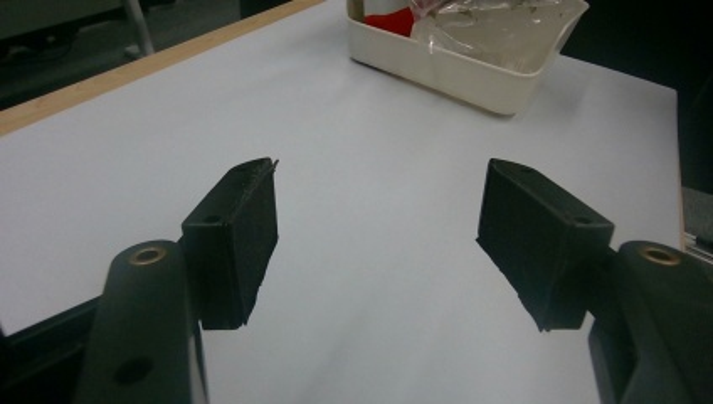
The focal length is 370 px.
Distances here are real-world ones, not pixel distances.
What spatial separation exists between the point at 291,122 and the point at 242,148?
58 mm

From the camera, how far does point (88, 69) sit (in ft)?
5.29

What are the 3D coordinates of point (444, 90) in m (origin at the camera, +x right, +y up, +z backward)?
(0.096, 0.121, -0.394)

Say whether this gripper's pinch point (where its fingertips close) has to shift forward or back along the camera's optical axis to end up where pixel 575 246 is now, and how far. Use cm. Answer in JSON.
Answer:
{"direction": "back", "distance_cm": 3.4}

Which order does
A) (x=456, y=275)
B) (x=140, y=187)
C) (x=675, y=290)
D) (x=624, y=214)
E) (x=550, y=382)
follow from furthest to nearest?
1. (x=624, y=214)
2. (x=140, y=187)
3. (x=456, y=275)
4. (x=550, y=382)
5. (x=675, y=290)

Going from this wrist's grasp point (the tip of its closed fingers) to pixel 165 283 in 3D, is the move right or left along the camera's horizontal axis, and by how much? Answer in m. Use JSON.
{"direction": "left", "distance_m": 0.039}

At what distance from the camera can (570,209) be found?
0.256 feet

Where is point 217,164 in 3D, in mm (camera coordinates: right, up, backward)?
(-113, 31, -298)

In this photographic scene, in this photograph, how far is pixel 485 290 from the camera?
238 mm

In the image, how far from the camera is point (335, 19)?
0.54 m

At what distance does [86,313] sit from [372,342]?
0.16 m

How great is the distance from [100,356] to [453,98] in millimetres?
404

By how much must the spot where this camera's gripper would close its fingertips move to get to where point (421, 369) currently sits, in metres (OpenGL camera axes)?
(0.031, -0.096, -0.091)

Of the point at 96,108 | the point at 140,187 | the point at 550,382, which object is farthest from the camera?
the point at 96,108

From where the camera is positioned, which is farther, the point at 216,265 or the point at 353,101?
the point at 353,101

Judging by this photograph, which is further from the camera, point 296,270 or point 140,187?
point 140,187

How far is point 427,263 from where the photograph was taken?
24.8 centimetres

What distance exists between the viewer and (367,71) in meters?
0.43

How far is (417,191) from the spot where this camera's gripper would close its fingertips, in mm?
194

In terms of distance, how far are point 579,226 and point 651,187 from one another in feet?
1.11

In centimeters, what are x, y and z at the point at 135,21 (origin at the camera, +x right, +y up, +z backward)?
(-92.8, 76.1, -151.9)

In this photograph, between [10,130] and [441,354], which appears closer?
[441,354]

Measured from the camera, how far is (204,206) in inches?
3.12

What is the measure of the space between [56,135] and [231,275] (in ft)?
1.08

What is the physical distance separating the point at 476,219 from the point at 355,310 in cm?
12.3

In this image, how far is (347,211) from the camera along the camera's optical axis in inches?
10.82

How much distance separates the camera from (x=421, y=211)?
282 mm
